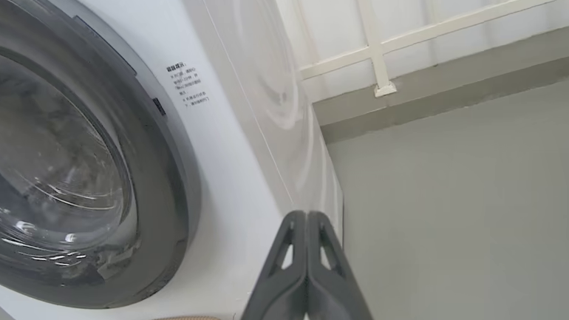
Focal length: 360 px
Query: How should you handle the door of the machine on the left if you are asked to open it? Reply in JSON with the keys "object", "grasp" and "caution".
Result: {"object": "round dark door of the white machine", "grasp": "find the handle or recess at the door's rim and pull gently, letting the door swing on its hinge", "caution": "check that the machine is not running and do not force the door if it is locked"}
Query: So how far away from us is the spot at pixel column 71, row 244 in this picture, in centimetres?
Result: 53.7cm
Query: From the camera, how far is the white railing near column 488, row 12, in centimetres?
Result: 105.9cm
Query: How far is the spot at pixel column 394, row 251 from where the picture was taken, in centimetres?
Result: 70.3cm
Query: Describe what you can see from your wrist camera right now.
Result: A white front-loading appliance with a dark round door, which looks like a washing machine, fills the left side of the view. To its right are a plain grey floor and a pale railing set on a low ledge. Your grey gripper fingers are visible at the bottom of the picture.
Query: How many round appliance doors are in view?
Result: There is one round door in view.
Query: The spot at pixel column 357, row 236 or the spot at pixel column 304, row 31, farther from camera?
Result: the spot at pixel column 304, row 31
